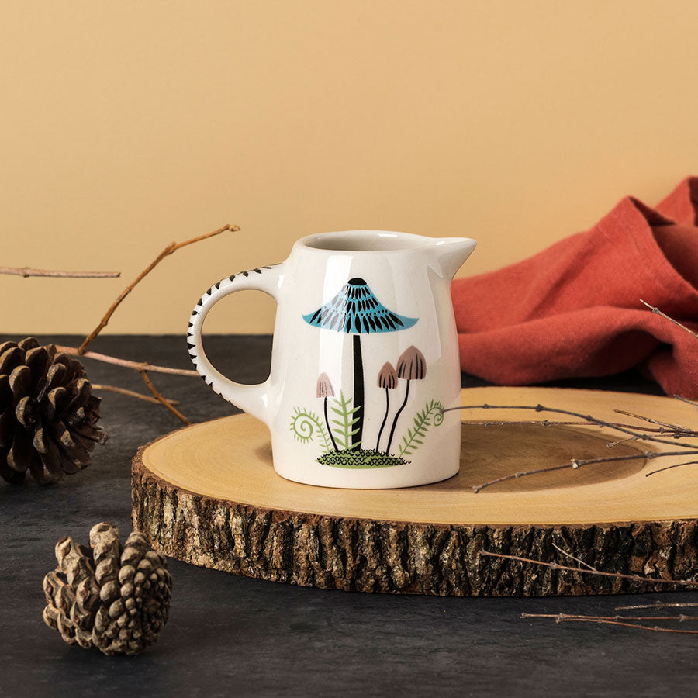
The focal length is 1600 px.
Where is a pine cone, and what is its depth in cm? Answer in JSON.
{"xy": [108, 592], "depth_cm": 56.0}
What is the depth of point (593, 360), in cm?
95.1
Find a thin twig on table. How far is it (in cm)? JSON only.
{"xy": [141, 275], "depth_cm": 77.0}
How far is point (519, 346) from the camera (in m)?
0.956
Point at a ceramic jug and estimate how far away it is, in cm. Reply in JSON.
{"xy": [355, 358], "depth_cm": 63.9}
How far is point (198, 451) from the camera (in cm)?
69.4
